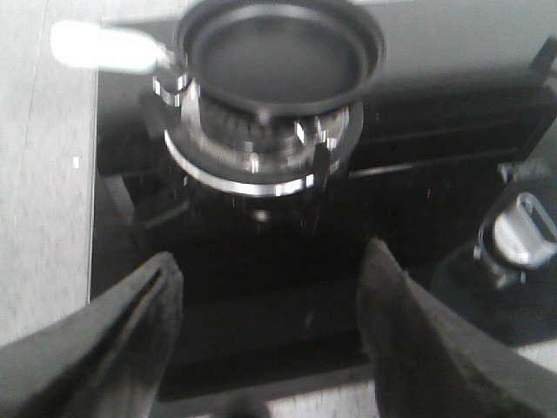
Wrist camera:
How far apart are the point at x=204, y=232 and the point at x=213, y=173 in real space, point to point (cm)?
About 4.8 cm

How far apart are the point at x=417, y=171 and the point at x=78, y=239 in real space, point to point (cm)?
About 27.9 cm

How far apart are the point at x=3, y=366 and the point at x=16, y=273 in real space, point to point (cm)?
About 28.7 cm

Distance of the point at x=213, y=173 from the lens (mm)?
About 344 mm

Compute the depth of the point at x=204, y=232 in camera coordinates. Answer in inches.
About 12.9 in

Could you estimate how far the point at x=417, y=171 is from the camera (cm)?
About 36.9 cm

